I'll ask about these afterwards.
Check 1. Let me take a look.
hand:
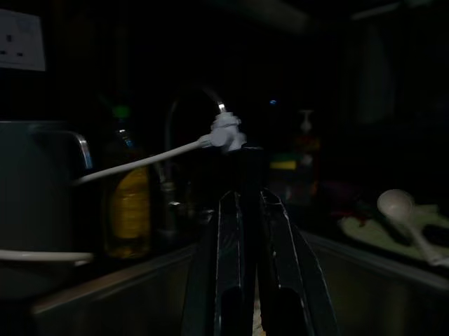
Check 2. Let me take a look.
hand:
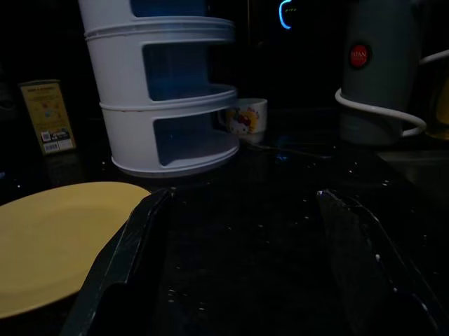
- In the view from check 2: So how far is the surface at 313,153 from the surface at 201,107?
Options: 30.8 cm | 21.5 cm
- 21.5 cm
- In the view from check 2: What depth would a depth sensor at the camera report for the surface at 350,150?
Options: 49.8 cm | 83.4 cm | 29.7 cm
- 49.8 cm
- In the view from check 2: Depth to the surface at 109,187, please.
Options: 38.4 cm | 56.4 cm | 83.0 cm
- 38.4 cm
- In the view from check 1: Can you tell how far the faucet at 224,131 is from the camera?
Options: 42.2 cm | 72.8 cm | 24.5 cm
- 42.2 cm
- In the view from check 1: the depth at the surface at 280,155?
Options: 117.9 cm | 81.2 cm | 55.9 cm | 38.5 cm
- 81.2 cm
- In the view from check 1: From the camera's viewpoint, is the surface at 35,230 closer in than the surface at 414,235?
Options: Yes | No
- Yes
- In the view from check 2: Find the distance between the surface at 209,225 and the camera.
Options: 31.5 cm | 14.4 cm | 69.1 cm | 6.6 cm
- 31.5 cm
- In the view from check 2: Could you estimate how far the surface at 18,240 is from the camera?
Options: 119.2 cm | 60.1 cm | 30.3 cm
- 30.3 cm
